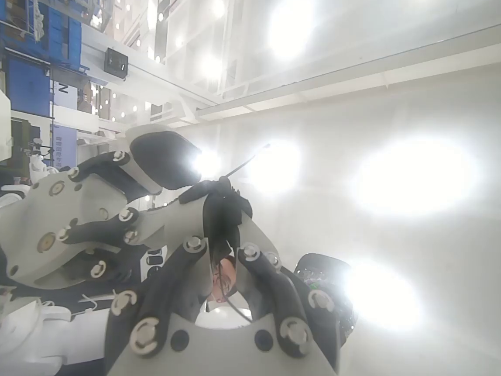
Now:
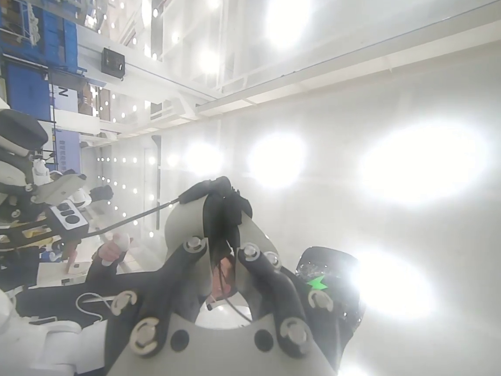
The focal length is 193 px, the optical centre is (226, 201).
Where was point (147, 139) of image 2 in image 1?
hidden
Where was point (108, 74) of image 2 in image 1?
[110, 73]
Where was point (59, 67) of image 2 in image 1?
[61, 64]
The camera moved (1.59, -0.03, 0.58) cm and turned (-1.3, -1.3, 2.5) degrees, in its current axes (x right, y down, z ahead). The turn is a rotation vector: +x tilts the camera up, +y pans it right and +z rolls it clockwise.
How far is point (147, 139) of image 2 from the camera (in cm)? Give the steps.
In image 1: hidden, so can't triangulate
Depth by eye ≈ 596.6 cm
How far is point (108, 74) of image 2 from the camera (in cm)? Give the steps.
In image 1: (110, 73)
Lens distortion: small
Corrected for the turn = (110, 73) rotated by (1.3, 1.3, -2.5) degrees = (109, 74)
Shift in x = 109 − 108 = 1 px, too small to triangulate
Depth by eye ≈ 298.6 cm
